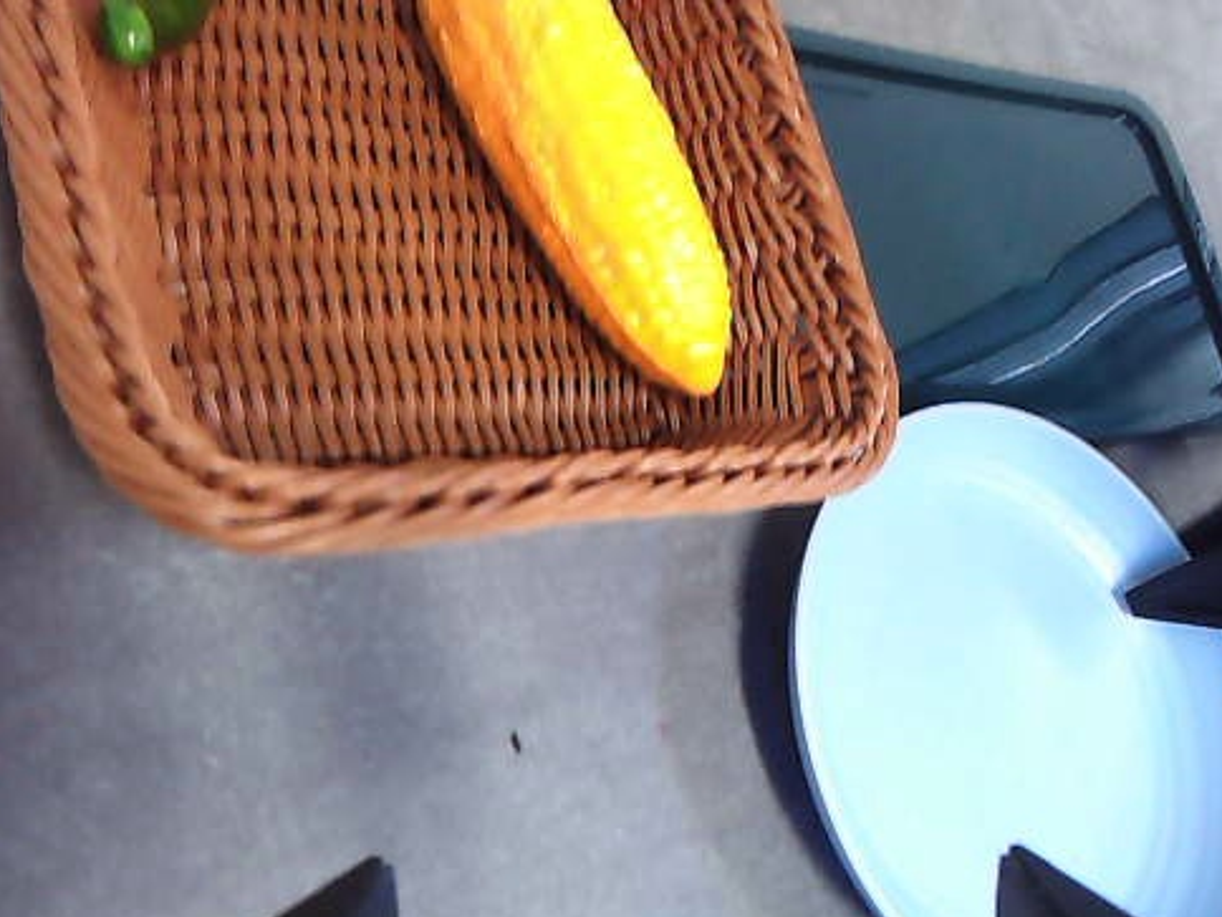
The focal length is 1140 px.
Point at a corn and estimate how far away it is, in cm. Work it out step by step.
Pixel: (579, 165)
Edges: (522, 218), (675, 141)
Size in pixels = sqrt((675 - 522)^2 + (218 - 141)^2) = 171 px
Actual size ≈ 4.5 cm
Depth = focal length * actual size / size in pixels = 1140 * 4.5 / 171 = 30.0 cm
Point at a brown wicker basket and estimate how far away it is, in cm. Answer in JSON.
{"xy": [253, 481], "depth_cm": 20.8}
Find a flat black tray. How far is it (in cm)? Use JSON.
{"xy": [1008, 228], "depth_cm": 46.4}
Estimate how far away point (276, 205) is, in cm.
28.8
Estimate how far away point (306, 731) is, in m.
0.265
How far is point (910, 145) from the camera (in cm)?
44.5
